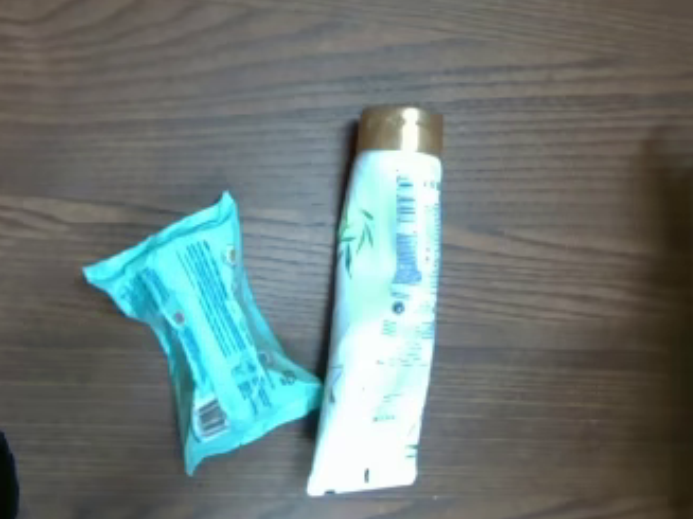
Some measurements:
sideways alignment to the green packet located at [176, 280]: left: 10 cm
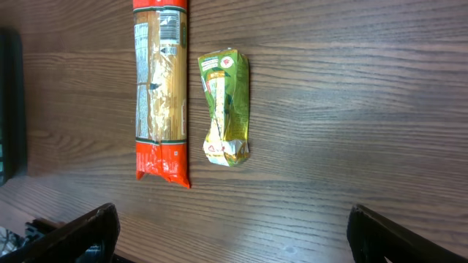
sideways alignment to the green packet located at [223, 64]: left: 1 cm
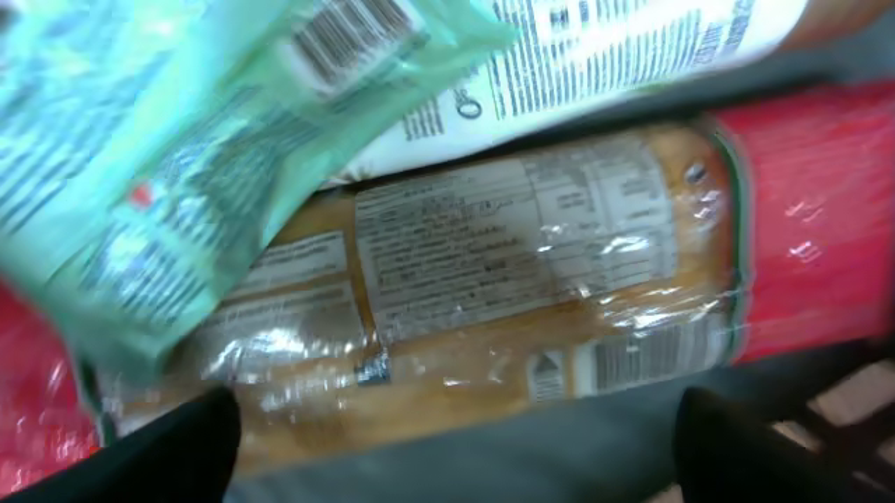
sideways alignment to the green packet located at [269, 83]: left: 4 cm
